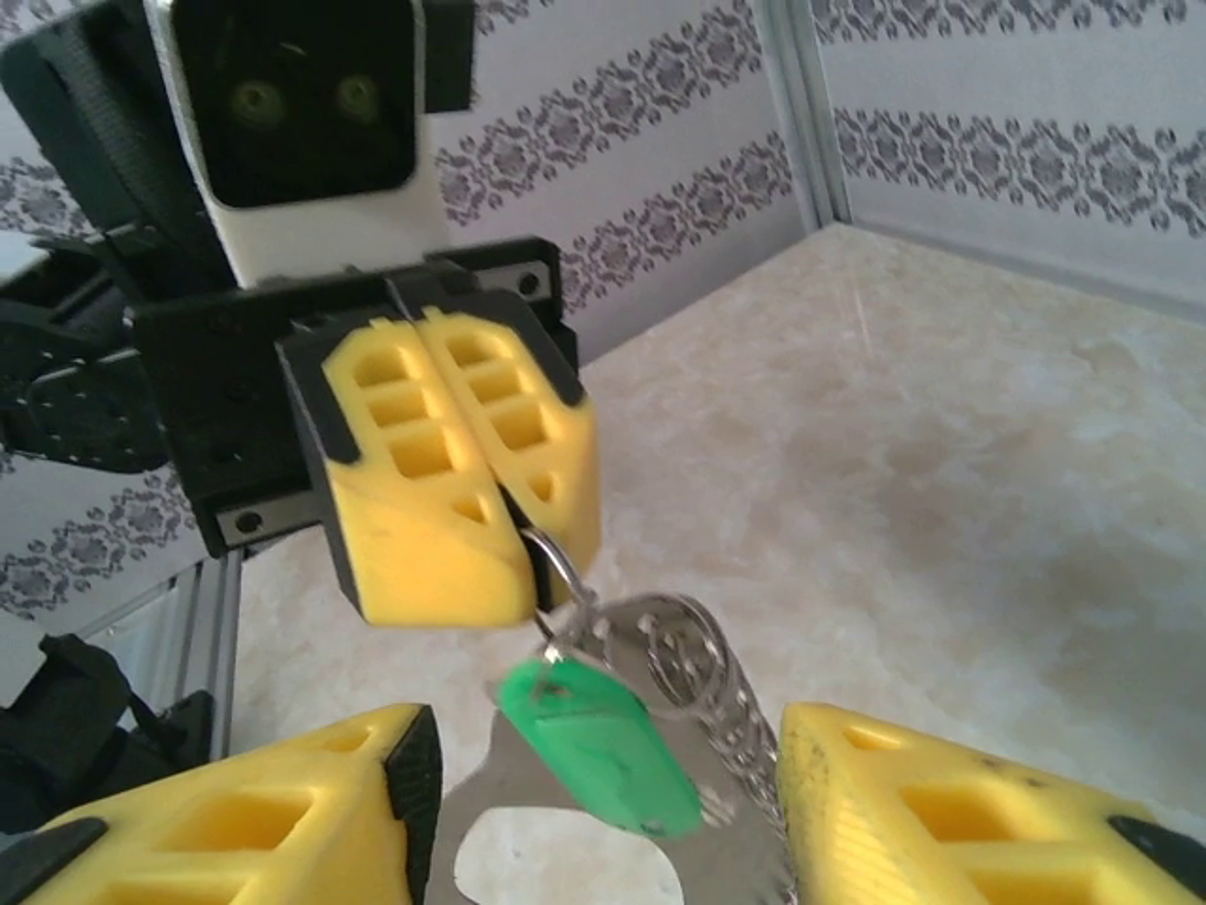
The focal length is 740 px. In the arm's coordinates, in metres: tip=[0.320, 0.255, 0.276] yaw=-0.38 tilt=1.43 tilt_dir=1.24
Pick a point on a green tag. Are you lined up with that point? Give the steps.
Green tag: at (596, 747)
Spot straight below the gripper: below the picture
Error right in the picture ≈ -0.009 m
Error up in the picture ≈ 0.015 m
Picture right, in the arm's axes = (cos(yaw), sin(yaw)) = (cos(-0.38), sin(-0.38)) = (0.929, -0.371)
Picture up, in the arm's axes = (-sin(yaw), cos(yaw)) = (0.371, 0.929)
Move = error right × picture right + error up × picture up = -0.009 × (0.929, -0.371) + 0.015 × (0.371, 0.929) = (-0.003, 0.017) m
Target = tip + move = (0.320, 0.255) + (-0.003, 0.017) = (0.317, 0.272) m
Distance to move = √((-0.003)² + 0.017²) = 0.017 m
Lined up (within 0.02 m)? 0.017 < 0.02, so yes
